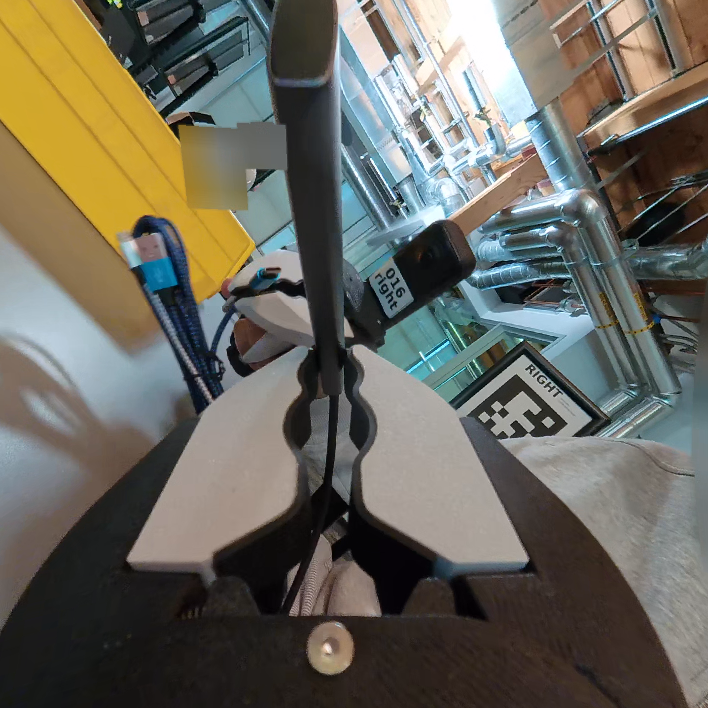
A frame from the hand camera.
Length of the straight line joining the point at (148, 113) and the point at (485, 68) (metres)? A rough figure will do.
About 2.9 m apart.
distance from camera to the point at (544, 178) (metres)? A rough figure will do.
Looks like 3.1 m.
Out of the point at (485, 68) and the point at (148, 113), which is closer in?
The point at (148, 113) is nearer.
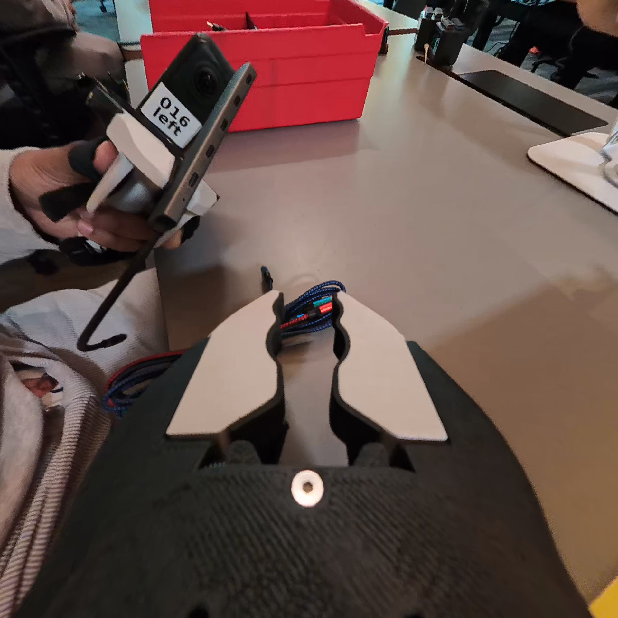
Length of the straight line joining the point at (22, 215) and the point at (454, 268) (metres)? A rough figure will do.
About 0.4 m apart.
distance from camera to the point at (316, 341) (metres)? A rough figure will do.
Looks like 0.2 m.
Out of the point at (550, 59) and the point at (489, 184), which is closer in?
The point at (489, 184) is nearer.
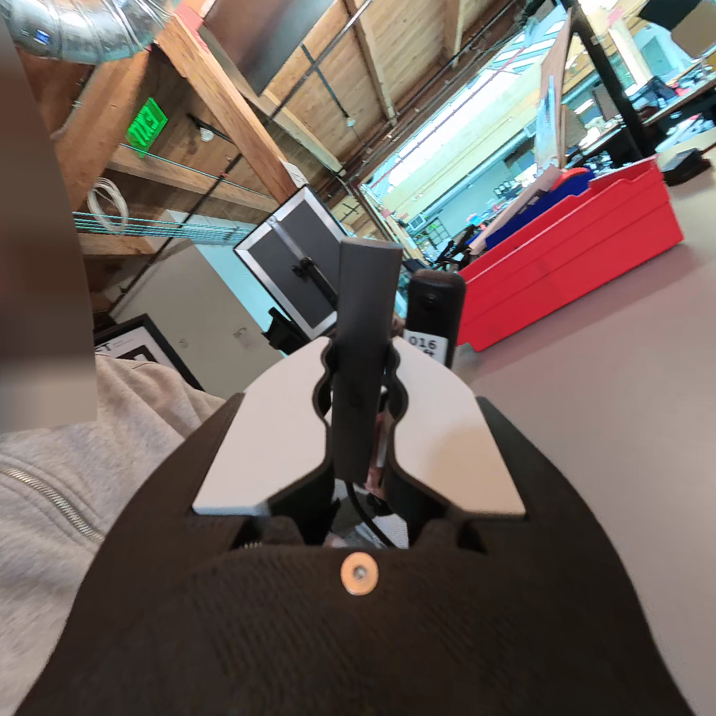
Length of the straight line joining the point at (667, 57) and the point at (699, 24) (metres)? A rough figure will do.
About 3.9 m apart.
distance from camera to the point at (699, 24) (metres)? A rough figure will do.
Looks like 1.7 m.
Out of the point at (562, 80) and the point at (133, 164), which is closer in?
The point at (562, 80) is nearer.
